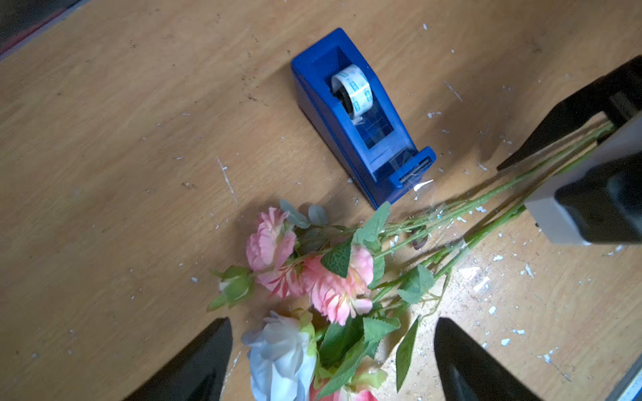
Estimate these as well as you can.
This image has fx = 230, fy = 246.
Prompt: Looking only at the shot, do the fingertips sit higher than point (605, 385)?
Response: Yes.

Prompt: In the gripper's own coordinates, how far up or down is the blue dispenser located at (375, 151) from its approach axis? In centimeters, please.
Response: 3.6 up

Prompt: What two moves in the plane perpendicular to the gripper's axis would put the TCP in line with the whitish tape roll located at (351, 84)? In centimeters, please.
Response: 2.0 right / 8.6 up

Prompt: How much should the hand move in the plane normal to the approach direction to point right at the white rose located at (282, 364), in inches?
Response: 1.3 left / 3.2 down

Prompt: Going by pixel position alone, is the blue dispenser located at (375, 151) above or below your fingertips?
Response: Above.

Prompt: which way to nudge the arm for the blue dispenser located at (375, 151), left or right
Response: right

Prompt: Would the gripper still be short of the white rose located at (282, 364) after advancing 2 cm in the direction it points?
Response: Yes.

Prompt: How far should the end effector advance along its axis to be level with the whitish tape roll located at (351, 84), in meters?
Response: 0.142

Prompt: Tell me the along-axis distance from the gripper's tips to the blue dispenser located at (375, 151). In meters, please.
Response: 0.133

